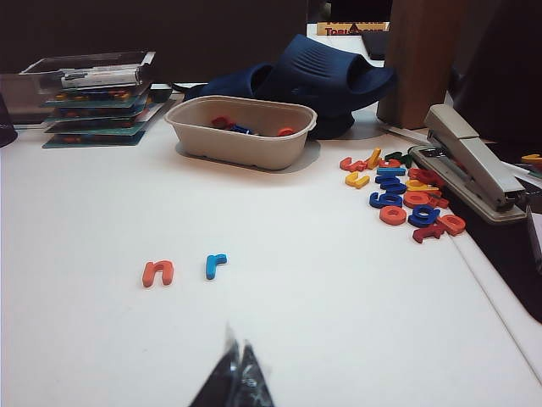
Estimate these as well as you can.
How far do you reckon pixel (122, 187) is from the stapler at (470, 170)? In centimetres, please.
About 36.9 centimetres.

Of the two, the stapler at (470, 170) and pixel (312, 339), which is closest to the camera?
Pixel (312, 339).

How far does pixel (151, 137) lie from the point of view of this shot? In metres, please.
About 0.549 metres.

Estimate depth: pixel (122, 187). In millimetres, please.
About 433 millimetres.

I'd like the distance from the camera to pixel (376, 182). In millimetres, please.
About 432 millimetres.

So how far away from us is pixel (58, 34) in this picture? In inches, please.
About 25.4 inches.

